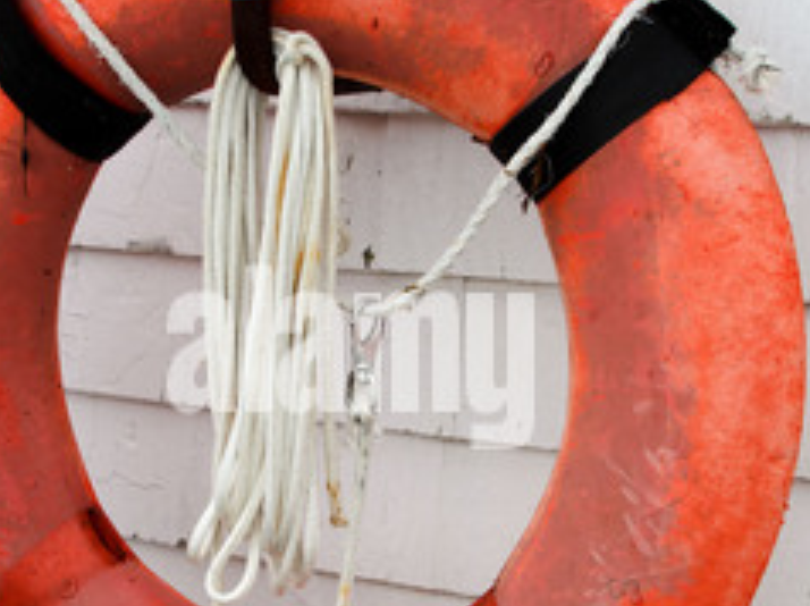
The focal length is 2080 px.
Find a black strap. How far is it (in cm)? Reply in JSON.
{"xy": [621, 86], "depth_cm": 141.5}
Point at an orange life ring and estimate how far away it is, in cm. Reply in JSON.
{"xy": [634, 365], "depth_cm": 141.5}
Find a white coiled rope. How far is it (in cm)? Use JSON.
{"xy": [284, 311], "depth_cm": 146.9}
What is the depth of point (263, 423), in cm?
147.4
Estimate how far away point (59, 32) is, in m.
1.538
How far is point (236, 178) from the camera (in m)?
1.496
